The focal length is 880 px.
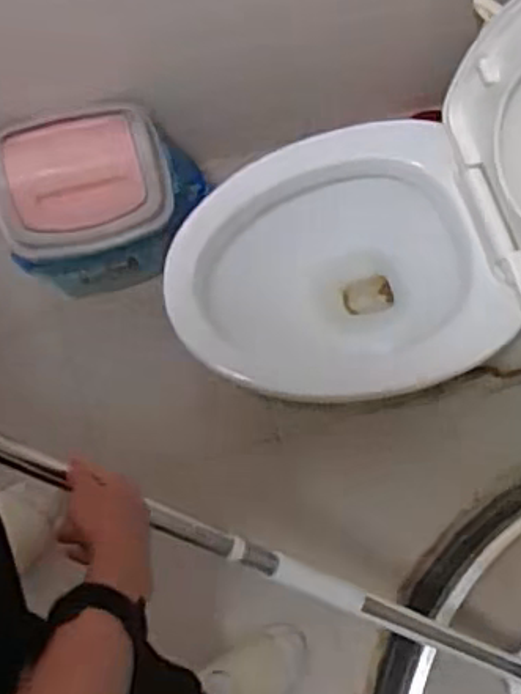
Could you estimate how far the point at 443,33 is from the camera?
1.33m

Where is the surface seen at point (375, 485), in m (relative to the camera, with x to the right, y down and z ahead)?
(0.194, 0.233, 1.476)

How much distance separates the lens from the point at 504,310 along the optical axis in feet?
3.77

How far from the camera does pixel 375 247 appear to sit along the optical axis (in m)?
1.42

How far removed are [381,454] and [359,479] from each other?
0.06 m

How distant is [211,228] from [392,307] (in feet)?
1.16

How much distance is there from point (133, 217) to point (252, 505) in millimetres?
524

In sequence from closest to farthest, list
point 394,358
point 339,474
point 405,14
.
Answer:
point 394,358 < point 405,14 < point 339,474

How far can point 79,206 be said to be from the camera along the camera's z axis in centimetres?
128.2

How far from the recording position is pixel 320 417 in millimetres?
1528

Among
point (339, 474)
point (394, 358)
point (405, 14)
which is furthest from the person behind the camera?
point (339, 474)

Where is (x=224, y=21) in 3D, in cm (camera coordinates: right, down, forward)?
(-5.4, -49.2, 131.7)

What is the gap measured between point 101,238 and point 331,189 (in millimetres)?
377

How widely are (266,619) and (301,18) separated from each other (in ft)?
3.08

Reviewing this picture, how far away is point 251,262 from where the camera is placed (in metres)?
1.43

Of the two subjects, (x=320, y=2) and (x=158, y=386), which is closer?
(x=320, y=2)

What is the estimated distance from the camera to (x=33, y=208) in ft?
4.18

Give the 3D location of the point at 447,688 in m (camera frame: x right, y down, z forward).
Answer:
(0.298, 0.541, 1.391)

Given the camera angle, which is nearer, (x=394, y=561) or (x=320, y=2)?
(x=320, y=2)

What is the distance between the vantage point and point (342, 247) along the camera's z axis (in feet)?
4.67

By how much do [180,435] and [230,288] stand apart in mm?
278

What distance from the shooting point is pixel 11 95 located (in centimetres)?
141.9

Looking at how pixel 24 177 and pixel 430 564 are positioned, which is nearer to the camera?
pixel 24 177
